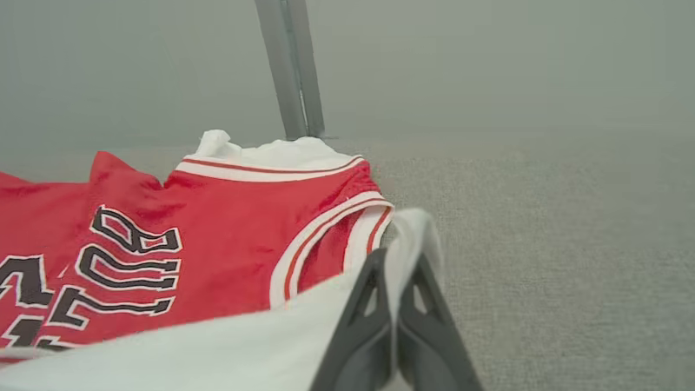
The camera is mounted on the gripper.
What's the camera depth reading for the point at (100, 211)?
Options: 0.174 meters | 0.294 meters
0.294 meters
What's the as-the-crow-flies distance from the point at (485, 347) to the point at (100, 211)?
Options: 0.674 meters | 0.417 meters | 0.159 meters | 0.258 meters
0.258 meters
What's the range from the camera to the point at (485, 347)?
Options: 0.114 meters | 0.035 meters | 0.204 meters | 0.064 meters
0.204 meters
distance from camera to the point at (117, 18)?
Options: 0.719 meters | 1.350 meters | 2.535 meters | 4.758 meters
0.719 meters
